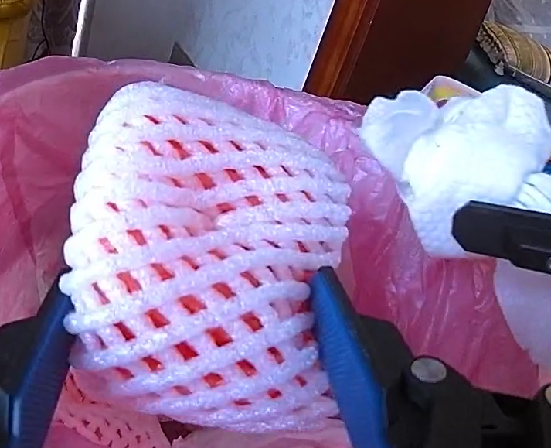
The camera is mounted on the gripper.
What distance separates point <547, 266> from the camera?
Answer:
13.0 cm
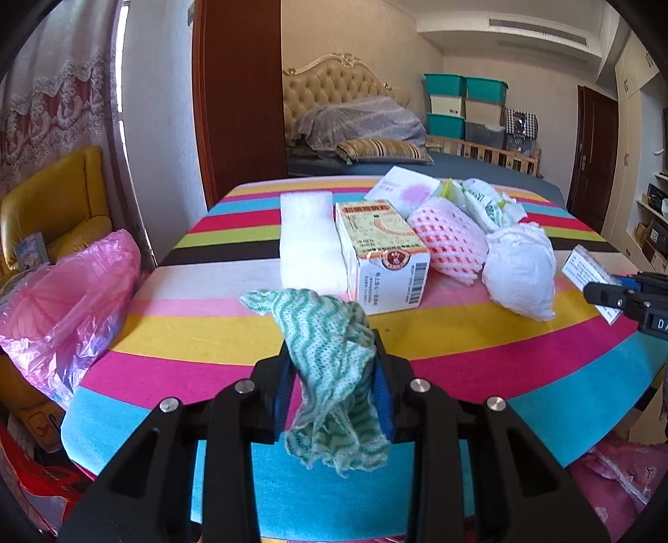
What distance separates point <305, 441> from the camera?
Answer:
8.4 cm
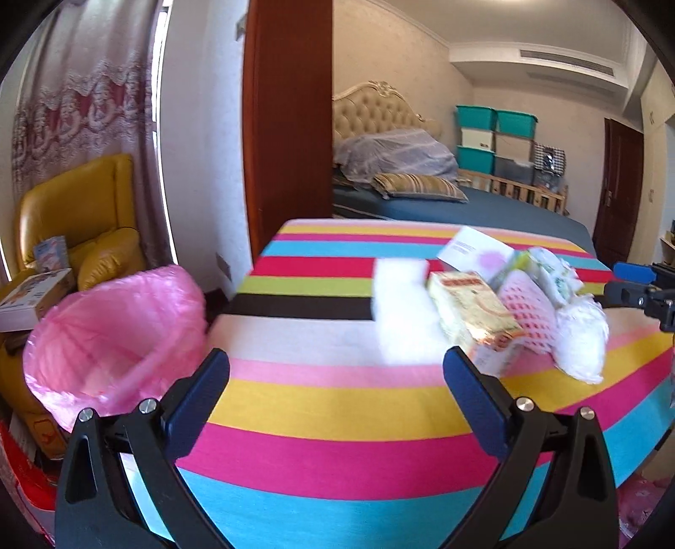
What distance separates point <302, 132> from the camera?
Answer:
64.9 cm
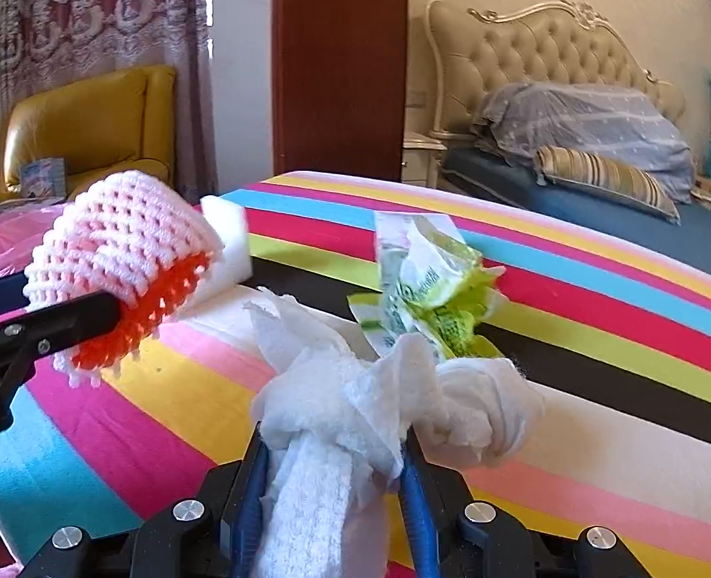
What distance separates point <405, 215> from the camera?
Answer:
34.5 cm
